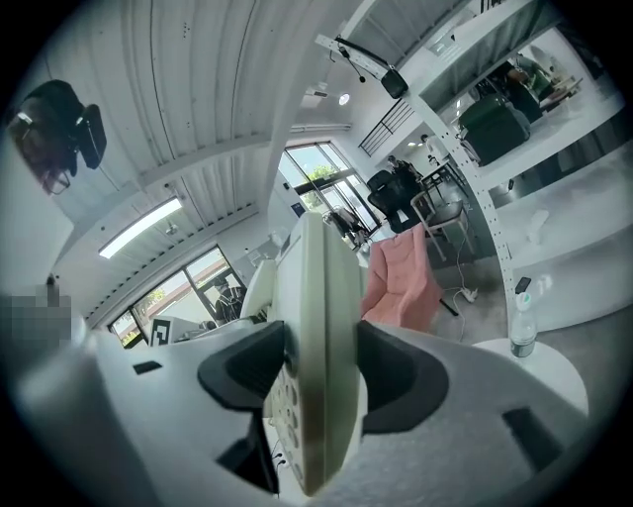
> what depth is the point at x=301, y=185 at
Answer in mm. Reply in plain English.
In this image, the depth of the point at x=301, y=185 is roughly 4598mm.
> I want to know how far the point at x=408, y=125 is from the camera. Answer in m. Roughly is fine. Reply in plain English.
From the viewpoint of this photo, the point at x=408, y=125 is 4.53m away.
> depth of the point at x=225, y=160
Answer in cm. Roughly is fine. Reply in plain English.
The estimated depth of the point at x=225, y=160 from the camera is 177cm.
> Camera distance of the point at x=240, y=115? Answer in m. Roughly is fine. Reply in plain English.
Seen from the camera, the point at x=240, y=115 lies at a depth of 1.29m.
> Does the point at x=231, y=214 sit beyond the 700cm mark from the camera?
No.
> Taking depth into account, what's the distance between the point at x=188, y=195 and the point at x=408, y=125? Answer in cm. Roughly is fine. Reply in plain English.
The segment joining the point at x=188, y=195 and the point at x=408, y=125 has a length of 757cm.
